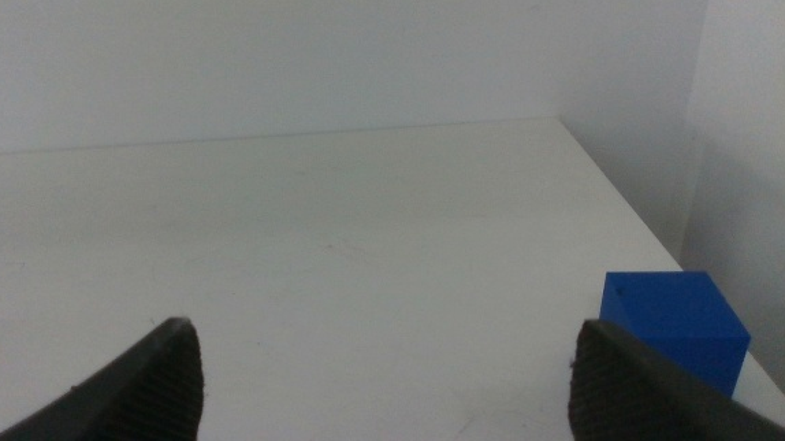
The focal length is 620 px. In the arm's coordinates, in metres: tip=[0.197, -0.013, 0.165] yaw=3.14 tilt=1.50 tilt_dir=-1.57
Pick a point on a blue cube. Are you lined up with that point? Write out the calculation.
Blue cube: at (674, 328)
Going straight down, the gripper lands: below the picture
Offset right in the picture ≈ 0.131 m
Offset up in the picture ≈ 0.138 m
Picture right, in the arm's axes = (cos(yaw), sin(yaw)) = (cos(3.14), sin(3.14)) = (-1.000, 0.002)
Picture up, in the arm's axes = (-sin(yaw), cos(yaw)) = (-0.002, -1.000)
Move = offset right × picture right + offset up × picture up = 0.131 × (-1.000, 0.002) + 0.138 × (-0.002, -1.000) = (-0.131, -0.138) m
New position = tip + move = (0.197, -0.013) + (-0.131, -0.138) = (0.066, -0.151) m
Distance to move = √((-0.131)² + (-0.138)²) = 0.190 m
Lined up (within 0.02 m)? 0.190 ≥ 0.02, so no
